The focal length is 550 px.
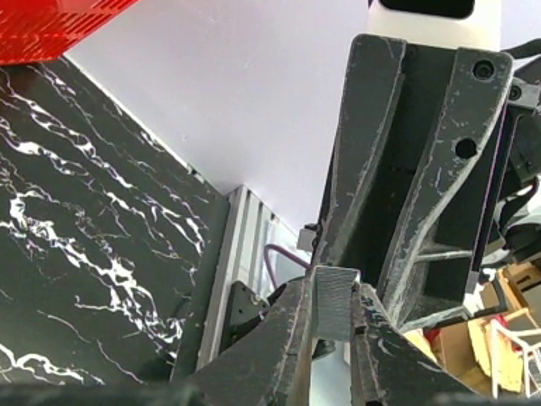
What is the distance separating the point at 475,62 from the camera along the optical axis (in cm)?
19.6

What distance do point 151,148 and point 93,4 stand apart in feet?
0.72

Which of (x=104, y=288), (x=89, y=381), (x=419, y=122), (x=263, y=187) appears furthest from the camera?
(x=263, y=187)

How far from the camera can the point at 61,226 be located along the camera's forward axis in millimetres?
559

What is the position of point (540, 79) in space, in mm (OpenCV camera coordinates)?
(140, -65, 273)

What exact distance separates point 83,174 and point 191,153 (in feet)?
0.86

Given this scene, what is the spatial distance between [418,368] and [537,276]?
16.530 ft

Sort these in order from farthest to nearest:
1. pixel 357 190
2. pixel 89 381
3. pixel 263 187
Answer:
1. pixel 263 187
2. pixel 89 381
3. pixel 357 190

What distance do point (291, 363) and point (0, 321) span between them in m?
0.42

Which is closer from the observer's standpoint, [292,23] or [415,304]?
[415,304]

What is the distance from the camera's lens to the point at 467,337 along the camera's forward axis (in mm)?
2762

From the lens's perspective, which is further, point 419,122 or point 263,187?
point 263,187

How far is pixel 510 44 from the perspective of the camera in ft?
2.36

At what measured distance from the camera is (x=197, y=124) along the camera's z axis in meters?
0.84

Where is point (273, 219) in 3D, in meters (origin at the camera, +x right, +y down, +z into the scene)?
(0.007, 0.029, 0.926)

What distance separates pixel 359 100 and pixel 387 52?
2.2 centimetres

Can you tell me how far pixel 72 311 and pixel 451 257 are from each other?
404 millimetres

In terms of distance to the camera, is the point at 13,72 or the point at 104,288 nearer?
the point at 104,288

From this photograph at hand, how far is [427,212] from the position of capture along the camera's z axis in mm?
174

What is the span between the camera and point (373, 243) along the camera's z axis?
20.8 cm

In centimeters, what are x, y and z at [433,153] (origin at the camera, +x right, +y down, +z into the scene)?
(5.7, -1.7, 18.8)

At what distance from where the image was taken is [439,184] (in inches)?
7.11

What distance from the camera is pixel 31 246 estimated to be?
0.52 m
